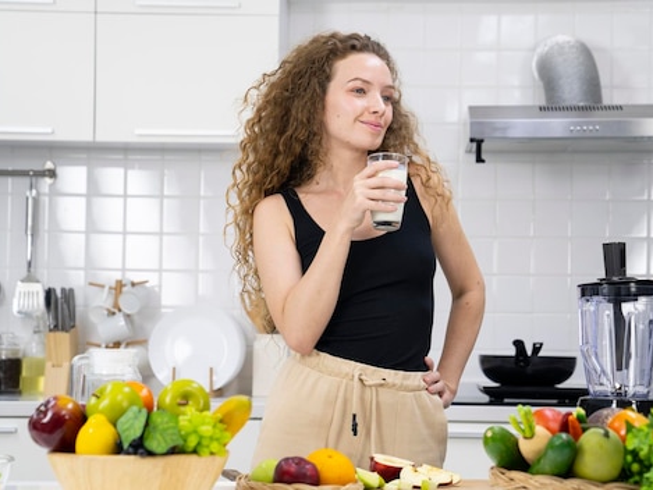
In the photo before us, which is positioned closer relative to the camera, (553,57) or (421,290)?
(421,290)

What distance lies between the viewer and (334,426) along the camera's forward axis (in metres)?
2.16

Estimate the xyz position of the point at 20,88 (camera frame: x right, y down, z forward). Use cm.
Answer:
(-97, -50, 362)

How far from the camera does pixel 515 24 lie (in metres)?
3.95

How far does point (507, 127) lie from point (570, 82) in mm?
324

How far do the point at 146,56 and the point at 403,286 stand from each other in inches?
66.8

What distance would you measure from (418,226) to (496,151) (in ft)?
5.41

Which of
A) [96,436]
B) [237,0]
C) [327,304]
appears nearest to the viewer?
[96,436]

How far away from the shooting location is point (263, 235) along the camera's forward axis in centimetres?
224

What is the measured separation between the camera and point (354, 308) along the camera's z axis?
223 centimetres

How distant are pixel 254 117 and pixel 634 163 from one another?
1.85m

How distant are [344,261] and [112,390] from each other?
0.73 metres

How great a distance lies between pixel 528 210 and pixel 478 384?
0.64 m

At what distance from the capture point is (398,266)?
223cm

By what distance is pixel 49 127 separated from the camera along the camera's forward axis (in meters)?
3.62

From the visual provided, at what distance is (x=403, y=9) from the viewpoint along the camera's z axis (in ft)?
13.0

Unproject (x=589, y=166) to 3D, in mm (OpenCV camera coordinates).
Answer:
(906, -271, 3899)

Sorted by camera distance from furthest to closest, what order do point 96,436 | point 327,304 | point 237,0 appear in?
point 237,0
point 327,304
point 96,436

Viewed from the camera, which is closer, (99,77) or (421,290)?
(421,290)

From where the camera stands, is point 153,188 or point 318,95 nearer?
point 318,95

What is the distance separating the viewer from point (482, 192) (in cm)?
391

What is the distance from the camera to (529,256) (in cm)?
390

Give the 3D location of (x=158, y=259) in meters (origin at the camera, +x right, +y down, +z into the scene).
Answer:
(-0.58, 0.05, 3.95)
